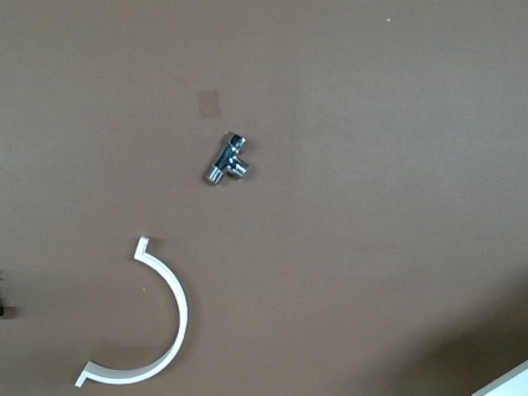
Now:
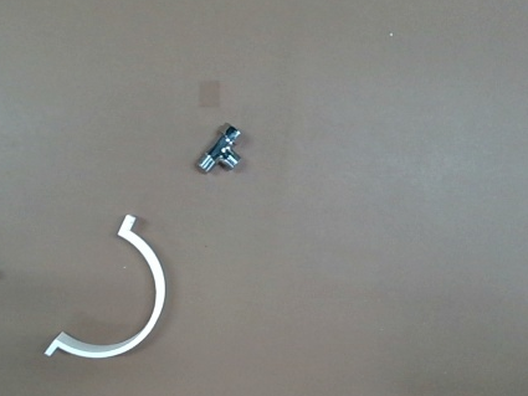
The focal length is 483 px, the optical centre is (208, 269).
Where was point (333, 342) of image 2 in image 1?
[363, 339]
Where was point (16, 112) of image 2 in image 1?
[16, 146]
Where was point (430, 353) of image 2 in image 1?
[463, 339]
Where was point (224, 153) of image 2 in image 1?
[231, 163]
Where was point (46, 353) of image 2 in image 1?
[76, 384]
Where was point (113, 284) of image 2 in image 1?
[135, 308]
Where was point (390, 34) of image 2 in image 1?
[387, 19]
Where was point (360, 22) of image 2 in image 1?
[355, 12]
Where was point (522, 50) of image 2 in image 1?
[526, 19]
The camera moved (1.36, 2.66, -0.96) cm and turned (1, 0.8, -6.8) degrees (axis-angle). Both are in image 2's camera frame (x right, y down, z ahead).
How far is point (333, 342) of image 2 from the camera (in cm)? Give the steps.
In image 1: (363, 339)
Lens distortion: small
With the camera's turn undone = (363, 339) rotated by (-1, -0.8, 6.8) degrees = (346, 365)
Disparity in y = 365 − 342 = 23 px
Pixels from centre = 365 − 269 = 96 px
Depth = (focal length × move down − pixels from centre × move ahead) / disparity = (483 × 2.66 − 96 × (-0.96)) / 23 = (1284.78 − (-92.16)) / 23 = 1376.94 / 23 = 59.9 cm
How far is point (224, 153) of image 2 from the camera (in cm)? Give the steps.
In image 1: (231, 163)
Lens distortion: small
With the camera's turn undone = (231, 163) rotated by (-1, -0.8, 6.8) degrees = (236, 175)
Disparity in y = 175 − 153 = 22 px
Pixels from centre = 175 − 269 = -94 px
Depth = (focal length × move down − pixels from centre × move ahead) / disparity = (483 × 2.66 − (-94) × (-0.96)) / 22 = (1284.78 − 90.24) / 22 = 1194.54 / 22 = 54.3 cm
